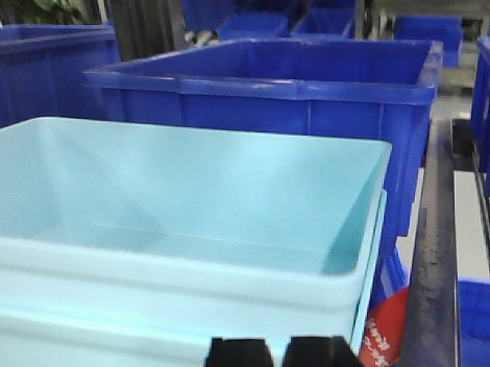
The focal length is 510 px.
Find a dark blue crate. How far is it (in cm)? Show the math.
Position in the image: (175, 93)
Edge pixels: (87, 80), (423, 151)
Size in the image = √((423 − 87)² + (151 − 80)²) = 343 px
True size ≈ 33.5 cm
Depth = focal length × true size ÷ size in the image = 510 × 33.5 ÷ 343 = 49.8 cm
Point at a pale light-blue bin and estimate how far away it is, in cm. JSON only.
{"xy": [136, 216], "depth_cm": 47.9}
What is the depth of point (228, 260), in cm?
46.7
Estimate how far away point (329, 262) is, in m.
0.481
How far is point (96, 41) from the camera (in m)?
0.939
